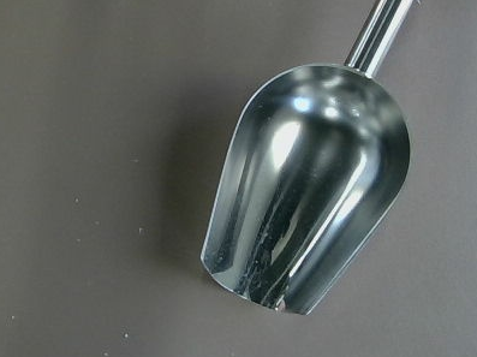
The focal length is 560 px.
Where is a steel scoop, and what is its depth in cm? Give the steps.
Pixel: (316, 161)
Endpoints: (272, 80), (406, 132)
Span in the image = √((406 − 272)² + (132 − 80)²) = 144 px
Actual span ≈ 7.8 cm
Depth = focal length × actual span ÷ span in the image = 560 × 7.8 ÷ 144 = 30.3 cm
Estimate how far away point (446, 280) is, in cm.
33.4
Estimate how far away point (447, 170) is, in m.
0.340
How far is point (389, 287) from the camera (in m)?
0.334
